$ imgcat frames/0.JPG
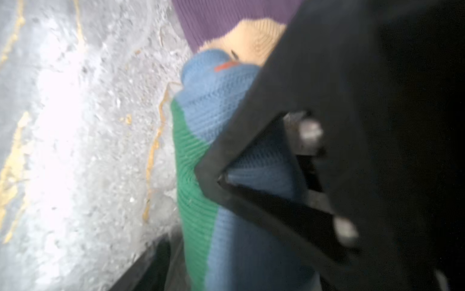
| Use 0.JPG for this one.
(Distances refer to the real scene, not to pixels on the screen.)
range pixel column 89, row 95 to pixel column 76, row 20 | 0.034m |
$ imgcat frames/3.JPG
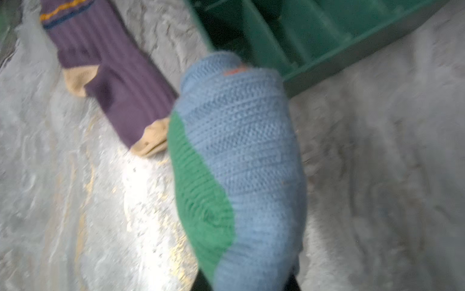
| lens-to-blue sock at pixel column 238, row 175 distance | 0.061m |
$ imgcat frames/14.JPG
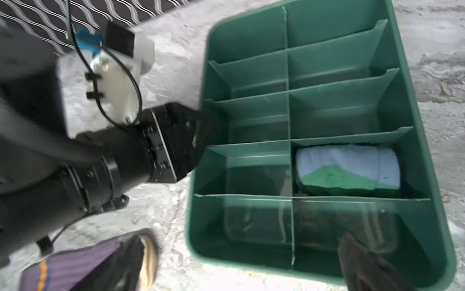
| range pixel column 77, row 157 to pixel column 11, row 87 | 0.060m |
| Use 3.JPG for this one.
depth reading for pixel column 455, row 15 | 0.260m |
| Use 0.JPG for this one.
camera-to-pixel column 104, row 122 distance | 0.102m |
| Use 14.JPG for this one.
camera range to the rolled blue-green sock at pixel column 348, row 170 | 0.200m |
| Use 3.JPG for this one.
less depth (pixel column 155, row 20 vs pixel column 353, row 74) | pixel column 353, row 74 |
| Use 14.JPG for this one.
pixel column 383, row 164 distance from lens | 0.186m |
